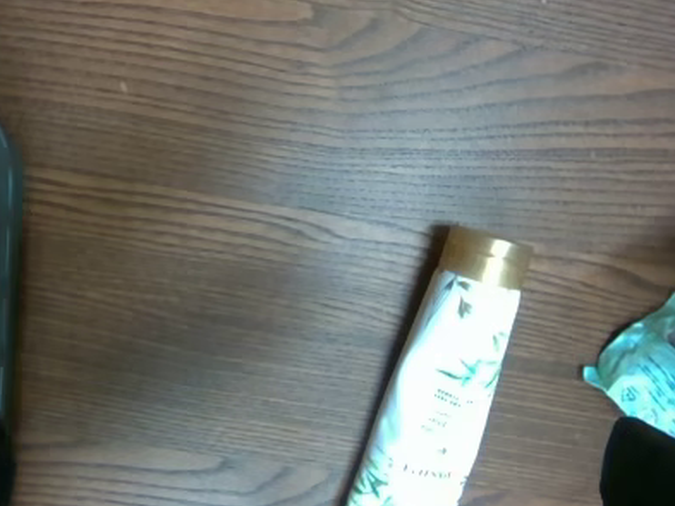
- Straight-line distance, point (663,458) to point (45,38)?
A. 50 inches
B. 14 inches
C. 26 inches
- B
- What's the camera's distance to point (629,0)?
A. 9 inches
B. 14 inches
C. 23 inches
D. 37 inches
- B
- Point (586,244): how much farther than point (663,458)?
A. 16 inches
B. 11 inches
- B
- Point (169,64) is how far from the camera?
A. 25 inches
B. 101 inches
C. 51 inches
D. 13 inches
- D
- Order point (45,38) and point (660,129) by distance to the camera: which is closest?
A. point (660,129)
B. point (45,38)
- B
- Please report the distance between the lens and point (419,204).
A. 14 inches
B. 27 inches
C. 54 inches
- A
